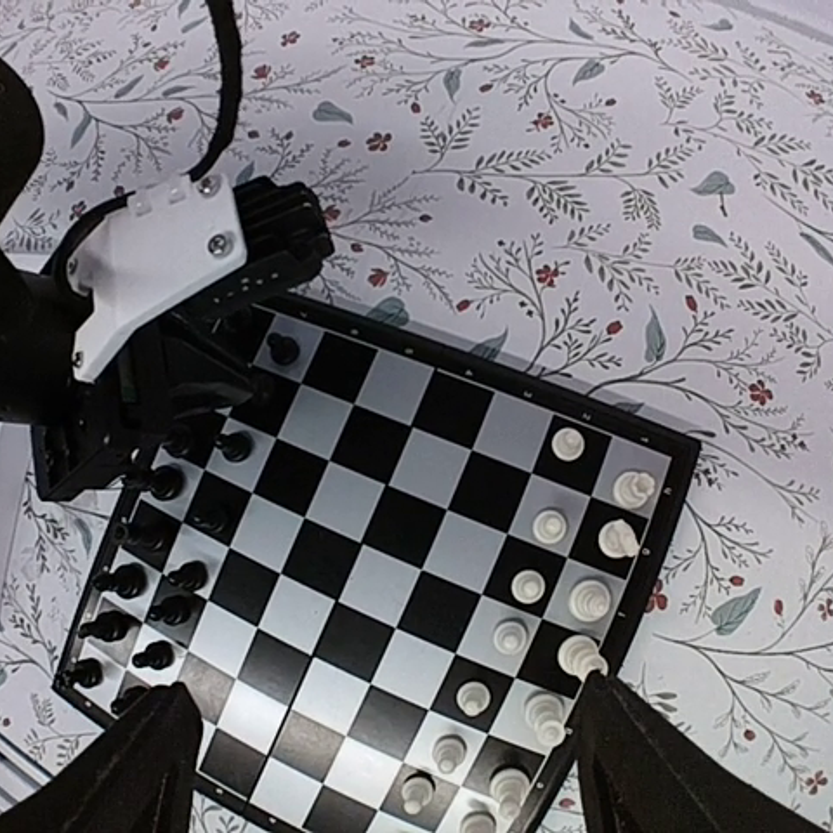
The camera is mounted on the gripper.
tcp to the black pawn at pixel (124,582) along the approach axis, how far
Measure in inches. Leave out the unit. 6.7
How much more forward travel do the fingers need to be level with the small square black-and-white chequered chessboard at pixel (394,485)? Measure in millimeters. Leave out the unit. 186
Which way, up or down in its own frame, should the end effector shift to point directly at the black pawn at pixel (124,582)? down
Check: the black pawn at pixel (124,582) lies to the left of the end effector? yes
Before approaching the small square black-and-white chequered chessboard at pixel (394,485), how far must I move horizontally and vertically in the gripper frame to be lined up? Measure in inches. 0.3 right and 2.7 down
